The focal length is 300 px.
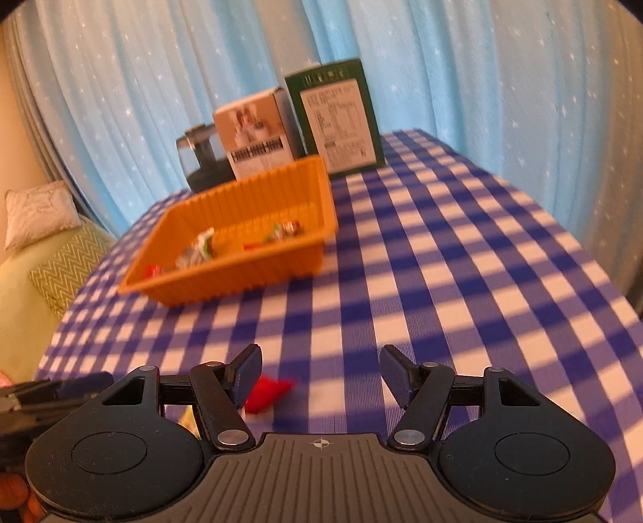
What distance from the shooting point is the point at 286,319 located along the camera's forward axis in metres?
0.29

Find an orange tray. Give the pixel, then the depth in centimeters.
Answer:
(241, 278), 32.0 centimeters

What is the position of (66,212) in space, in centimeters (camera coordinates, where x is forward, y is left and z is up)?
(103.1, 122.2, 31.7)

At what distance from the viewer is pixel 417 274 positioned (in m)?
0.29

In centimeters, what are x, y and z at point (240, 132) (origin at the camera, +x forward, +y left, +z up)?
(53.2, 15.9, 28.9)

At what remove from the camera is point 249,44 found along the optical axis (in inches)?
26.75

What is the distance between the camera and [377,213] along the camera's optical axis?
389mm

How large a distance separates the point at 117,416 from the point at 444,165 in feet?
1.71

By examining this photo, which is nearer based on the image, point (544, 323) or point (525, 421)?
point (525, 421)

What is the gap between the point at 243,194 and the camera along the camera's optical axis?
0.44m

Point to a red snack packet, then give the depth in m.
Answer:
(267, 392), 0.204 m

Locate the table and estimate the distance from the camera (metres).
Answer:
(462,282), 0.261 metres

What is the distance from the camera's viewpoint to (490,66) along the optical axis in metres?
0.53

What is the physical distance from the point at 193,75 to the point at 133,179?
2.011ft

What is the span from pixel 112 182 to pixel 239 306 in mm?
1261

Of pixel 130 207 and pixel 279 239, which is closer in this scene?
pixel 279 239

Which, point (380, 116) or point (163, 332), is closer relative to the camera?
point (163, 332)

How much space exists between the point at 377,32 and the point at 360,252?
1.982ft

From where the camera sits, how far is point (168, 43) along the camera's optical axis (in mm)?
640

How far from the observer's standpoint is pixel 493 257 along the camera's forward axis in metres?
0.27
